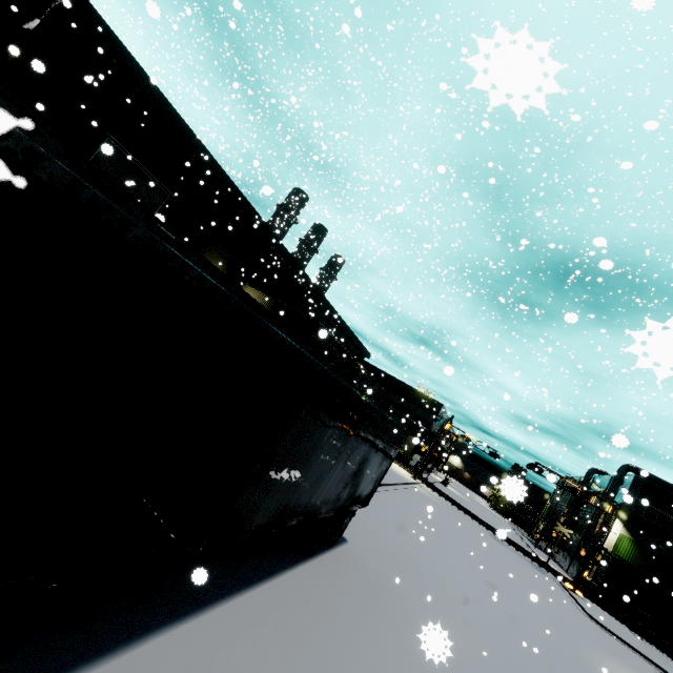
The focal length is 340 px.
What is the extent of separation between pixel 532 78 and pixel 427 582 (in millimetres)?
14583

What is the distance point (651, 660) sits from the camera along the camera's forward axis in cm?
2269

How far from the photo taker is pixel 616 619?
101 feet

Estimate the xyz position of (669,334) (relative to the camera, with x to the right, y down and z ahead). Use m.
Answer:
(0.91, 0.00, 0.92)

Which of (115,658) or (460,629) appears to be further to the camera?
(460,629)

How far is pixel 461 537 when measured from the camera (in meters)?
23.7

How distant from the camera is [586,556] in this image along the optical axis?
3138 cm

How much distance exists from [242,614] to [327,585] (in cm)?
291

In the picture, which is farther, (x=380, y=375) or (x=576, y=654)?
(x=380, y=375)

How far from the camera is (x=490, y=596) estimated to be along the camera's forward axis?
575 inches

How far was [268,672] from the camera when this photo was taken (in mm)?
4668

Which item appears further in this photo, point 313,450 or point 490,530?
point 490,530

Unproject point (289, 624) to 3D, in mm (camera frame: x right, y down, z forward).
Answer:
(-803, 4938, 5777)

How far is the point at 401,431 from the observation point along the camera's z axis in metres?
10.2

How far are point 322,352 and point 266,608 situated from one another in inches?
667

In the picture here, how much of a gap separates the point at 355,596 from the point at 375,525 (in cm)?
666

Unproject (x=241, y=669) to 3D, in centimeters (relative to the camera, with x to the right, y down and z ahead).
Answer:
(-126, 441, 446)

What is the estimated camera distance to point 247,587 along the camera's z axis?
5.99 metres

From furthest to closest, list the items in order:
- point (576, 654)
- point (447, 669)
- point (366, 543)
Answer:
point (576, 654) > point (366, 543) > point (447, 669)

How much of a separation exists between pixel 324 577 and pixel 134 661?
495 cm

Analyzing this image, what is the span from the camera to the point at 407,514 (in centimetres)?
2002

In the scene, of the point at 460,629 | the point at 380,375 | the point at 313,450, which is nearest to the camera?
the point at 313,450

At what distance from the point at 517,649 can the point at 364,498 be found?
7.31m
